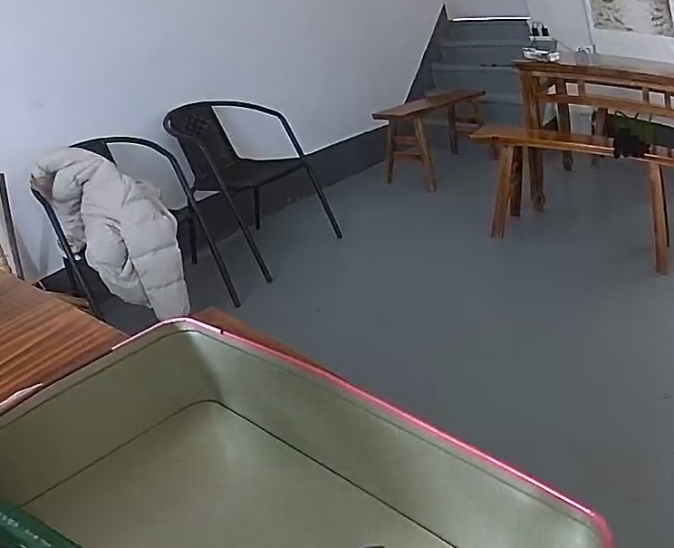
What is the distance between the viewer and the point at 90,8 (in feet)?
6.720

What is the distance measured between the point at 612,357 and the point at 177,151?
193.9 cm

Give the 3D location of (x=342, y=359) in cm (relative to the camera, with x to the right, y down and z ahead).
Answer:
(1.9, 25.5, 168.6)

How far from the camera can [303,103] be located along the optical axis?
120.89 inches

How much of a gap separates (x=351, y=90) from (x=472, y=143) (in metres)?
1.042

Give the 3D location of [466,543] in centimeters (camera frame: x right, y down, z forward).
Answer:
(5.4, 9.5, 18.9)

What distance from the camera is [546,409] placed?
4.526 feet

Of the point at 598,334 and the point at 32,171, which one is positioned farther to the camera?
the point at 32,171

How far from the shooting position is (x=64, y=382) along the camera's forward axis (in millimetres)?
245

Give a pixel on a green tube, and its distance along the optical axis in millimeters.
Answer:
(11,524), 174 millimeters

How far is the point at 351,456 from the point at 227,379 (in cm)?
8.9

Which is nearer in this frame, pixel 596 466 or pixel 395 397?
pixel 596 466

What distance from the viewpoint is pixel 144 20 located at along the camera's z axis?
2.252m

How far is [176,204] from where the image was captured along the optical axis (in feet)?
8.085

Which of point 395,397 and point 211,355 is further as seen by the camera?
point 395,397

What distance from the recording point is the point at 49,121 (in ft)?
6.509

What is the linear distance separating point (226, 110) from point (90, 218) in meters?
1.071

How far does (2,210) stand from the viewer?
1844 mm
